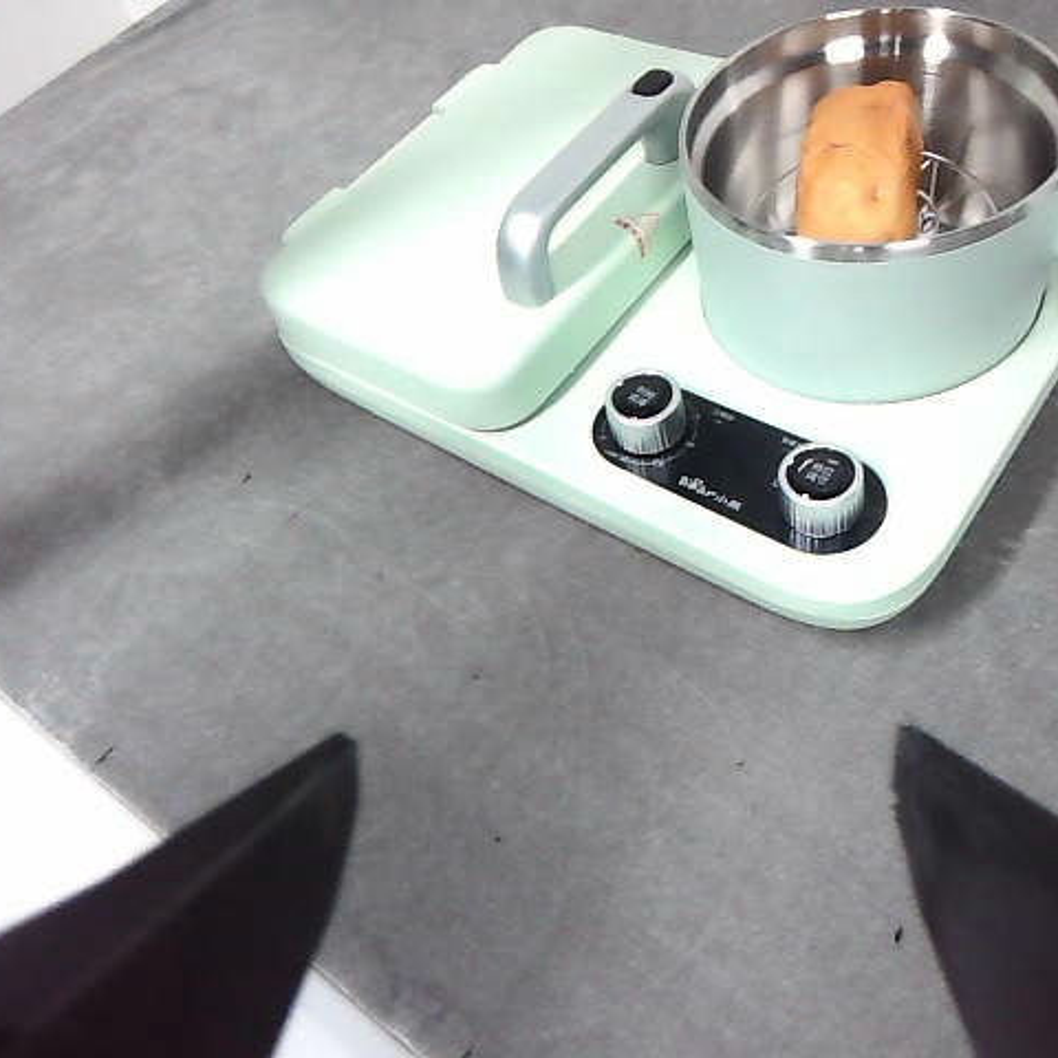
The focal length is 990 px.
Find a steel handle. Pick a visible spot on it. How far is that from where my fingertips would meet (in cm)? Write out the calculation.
Where the fingertips would meet: pixel (631, 765), depth ~ 12.3 cm
Steel handle: pixel (646, 111), depth ~ 44.8 cm
Ahead = object depth - fingertip depth = 44.8 - 12.3 = 32.5 cm
Right of the fingertips ~ 0.9 cm
Down from the fingertips ~ -21.6 cm
Distance = sqrt(ahead**2 + right**2 + down**2) = sqrt(32.5**2 + 0.9**2 + (-21.6)**2) = 39.0 cm
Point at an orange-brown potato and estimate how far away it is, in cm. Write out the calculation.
Position in the image: (858, 177)
Opposite edges: (801, 162), (920, 162)
Span in pixels = 920 - 801 = 119 px
True span ~ 4.6 cm
Depth = focal length * true span / span in pixels = 990 * 4.6 / 119 = 38.3 cm
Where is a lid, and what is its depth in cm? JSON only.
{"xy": [382, 292], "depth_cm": 46.3}
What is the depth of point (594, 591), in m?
0.454
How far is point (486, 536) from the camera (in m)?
0.481
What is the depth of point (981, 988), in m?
0.099
